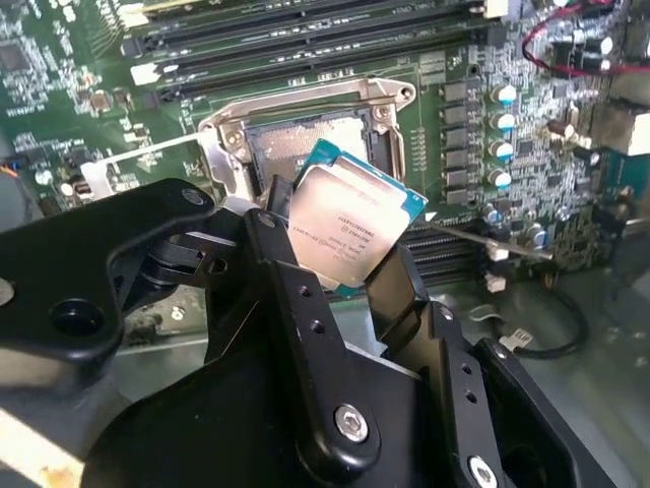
Is the cpu at (350, 224) less than 7.7 centimeters from the camera? Write 1 for yes and 0 for no. 0
camera to the point at (322, 321) longer than camera to the point at (33, 107)? Write 1 for yes and 0 for no. 0
what depth is the point at (230, 357) at
Report lengths in centimetres. 7.3 centimeters
From this vantage point, how far off is the point at (419, 163)? Report lengths in centimetres. 20.2 centimeters
What's the depth to the point at (241, 114)? Report lengths in centimetres. 18.6 centimeters
Give the 3D distance separating the point at (230, 357) and the cpu at (350, 224). Report lengths in centimetres. 7.9 centimeters
